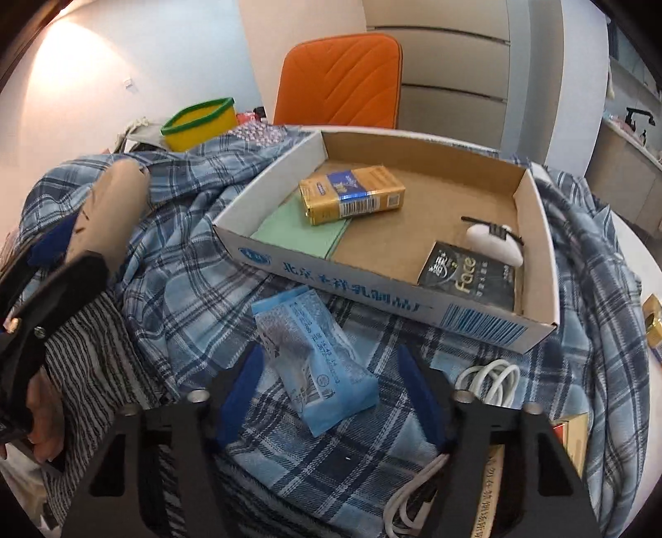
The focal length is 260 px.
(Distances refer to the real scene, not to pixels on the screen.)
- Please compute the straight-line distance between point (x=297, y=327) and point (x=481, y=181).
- 0.238 m.
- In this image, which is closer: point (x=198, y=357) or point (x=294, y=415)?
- Point (x=294, y=415).
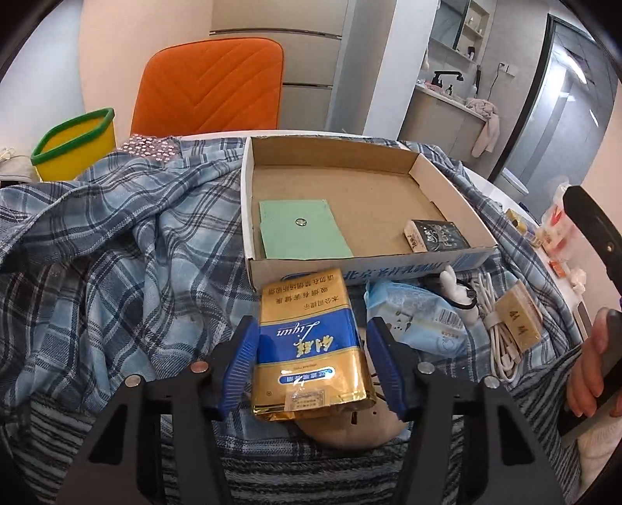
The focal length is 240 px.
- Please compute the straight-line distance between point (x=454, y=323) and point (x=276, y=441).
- 0.134 m.
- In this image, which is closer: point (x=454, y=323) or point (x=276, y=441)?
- Point (x=276, y=441).
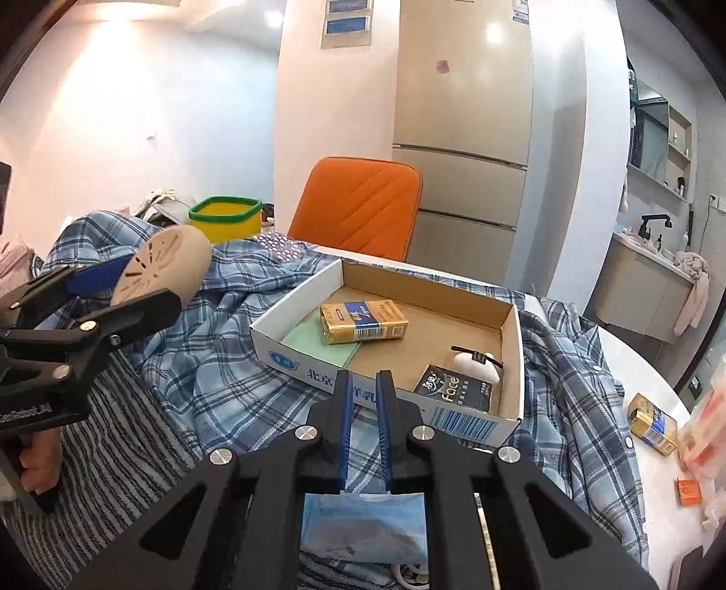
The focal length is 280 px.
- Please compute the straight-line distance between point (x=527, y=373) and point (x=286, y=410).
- 0.247 m.
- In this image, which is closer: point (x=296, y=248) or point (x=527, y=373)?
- Point (x=527, y=373).
